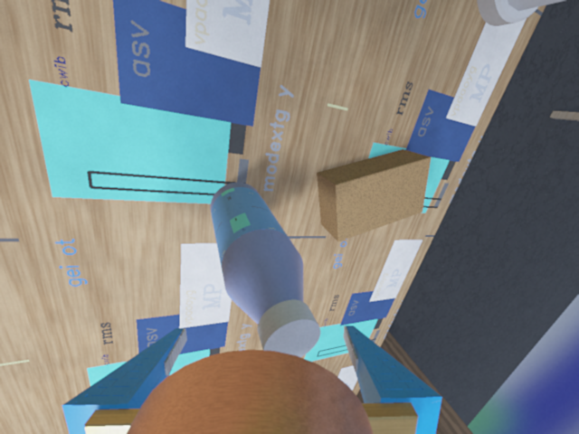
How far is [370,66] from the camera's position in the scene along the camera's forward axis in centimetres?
24.4

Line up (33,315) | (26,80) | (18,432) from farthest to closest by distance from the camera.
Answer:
(18,432), (33,315), (26,80)

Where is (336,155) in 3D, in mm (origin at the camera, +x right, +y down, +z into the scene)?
(52, -68, 274)

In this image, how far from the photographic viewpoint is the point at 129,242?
0.780 feet

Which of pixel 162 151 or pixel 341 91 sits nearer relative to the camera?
pixel 162 151

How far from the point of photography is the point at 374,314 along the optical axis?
0.444 meters

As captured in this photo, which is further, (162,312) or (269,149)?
(162,312)

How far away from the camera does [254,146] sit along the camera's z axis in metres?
0.238

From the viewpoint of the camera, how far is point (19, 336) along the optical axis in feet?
0.789

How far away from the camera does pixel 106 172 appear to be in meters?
0.205

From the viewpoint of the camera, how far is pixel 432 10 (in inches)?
9.48

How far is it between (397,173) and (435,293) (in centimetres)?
198.8

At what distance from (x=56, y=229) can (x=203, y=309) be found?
0.168m

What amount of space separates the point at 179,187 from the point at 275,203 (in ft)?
0.324

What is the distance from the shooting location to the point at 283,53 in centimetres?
21.2

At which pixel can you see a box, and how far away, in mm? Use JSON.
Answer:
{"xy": [372, 193], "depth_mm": 259}

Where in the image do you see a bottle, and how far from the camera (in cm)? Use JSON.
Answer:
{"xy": [262, 269], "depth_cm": 13.9}

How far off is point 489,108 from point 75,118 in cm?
45.2

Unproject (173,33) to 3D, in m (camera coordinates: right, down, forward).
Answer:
(-0.086, -0.136, 0.182)
